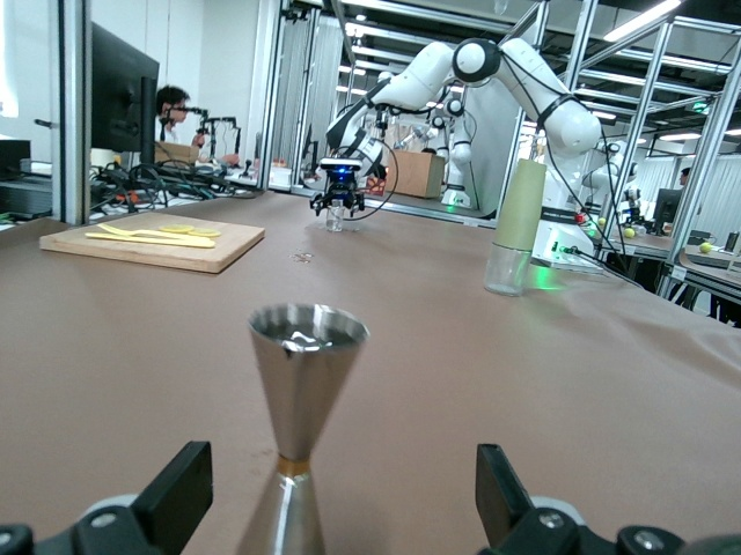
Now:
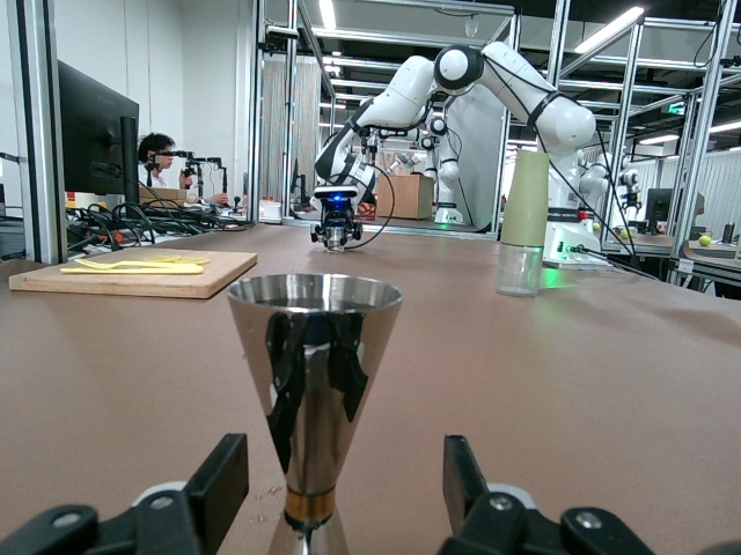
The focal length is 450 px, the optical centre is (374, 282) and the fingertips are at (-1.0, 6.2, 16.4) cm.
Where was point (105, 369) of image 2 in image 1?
[131, 335]
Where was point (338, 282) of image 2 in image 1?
[326, 315]
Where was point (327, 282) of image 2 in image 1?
[317, 312]
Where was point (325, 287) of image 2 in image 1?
[316, 315]
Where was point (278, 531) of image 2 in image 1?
[268, 481]
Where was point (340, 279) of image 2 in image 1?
[327, 313]
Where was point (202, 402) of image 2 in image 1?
[211, 374]
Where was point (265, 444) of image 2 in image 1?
[262, 415]
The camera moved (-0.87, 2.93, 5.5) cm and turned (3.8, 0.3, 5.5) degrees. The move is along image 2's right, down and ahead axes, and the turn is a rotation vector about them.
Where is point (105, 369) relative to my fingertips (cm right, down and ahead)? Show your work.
Same point in image 1: (131, 335)
Lens distortion: small
With the camera's turn undone = (131, 335) rotated by (-3.8, -0.3, -5.5) degrees = (133, 389)
Parallax in x = 133 - 105 = 28 px
Pixels from centre = 133 - 374 = -241 px
Depth = (focal length * move right - pixels from centre * move ahead) / parallax = (450 * (-0.87) - (-241) * 5.5) / 28 = (-391.5 - (-1325.5)) / 28 = 934 / 28 = 33.4 cm
Right of the camera ~ -20.1 cm
Down from the camera ~ 6.6 cm
From the fingertips = (right, down, depth) - fingertips = (-20.1, 6.6, 33.4) - (-1.0, 6.2, 16.4) = (-19.1, 0.4, 17.0) cm
Would closing now pinch that exact spot? no
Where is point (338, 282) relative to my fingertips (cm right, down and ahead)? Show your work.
Same point in image 1: (326, 315)
Lens distortion: small
With the camera's turn undone = (326, 315) rotated by (-3.8, -0.3, -5.5) degrees = (328, 350)
Parallax in y = 350 - 282 = 68 px
Pixels from centre = 350 - 282 = 68 px
Depth = (focal length * move down - pixels from centre * move ahead) / parallax = (450 * 2.93 - 68 * 5.5) / 68 = (1318.5 - 374) / 68 = 944.5 / 68 = 13.9 cm
Right of the camera = (x - centre x) * depth / focal length = (338 - 374) * 13.9 / 450 = -1.1 cm
Down from the camera = (y - centre y) * depth / focal length = (282 - 282) * 13.9 / 450 = 0.0 cm
From the fingertips = (right, down, depth) - fingertips = (-1.1, 0.0, 13.9) - (-1.0, 6.2, 16.4) = (-0.1, -6.2, -2.5) cm
Would closing now pinch that exact spot? no
